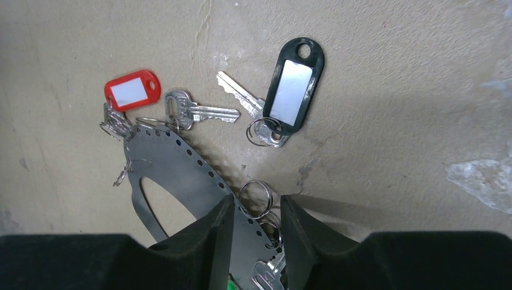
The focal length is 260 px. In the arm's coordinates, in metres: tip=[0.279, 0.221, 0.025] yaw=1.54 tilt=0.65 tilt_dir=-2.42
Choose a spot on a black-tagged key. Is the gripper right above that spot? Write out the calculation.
Black-tagged key: pixel (297, 72)
Spot straight below the gripper: (266, 186)
Gap right in the image ≈ 0.018 m
Gap up in the image ≈ 0.067 m
Image right, in the arm's axes = (cos(yaw), sin(yaw)) = (cos(1.54), sin(1.54)) = (0.031, 1.000)
Image up, in the arm's axes = (-sin(yaw), cos(yaw)) = (-1.000, 0.031)
Move = gap right · image right + gap up · image up = 0.018 · (0.031, 1.000) + 0.067 · (-1.000, 0.031) = (-0.066, 0.020) m
New position = tip + move = (0.279, 0.221) + (-0.066, 0.020) = (0.213, 0.241) m
Distance to move = √((-0.066)² + 0.020²) = 0.069 m
Lined up (within 0.02 m)? 0.069 ≥ 0.02, so no
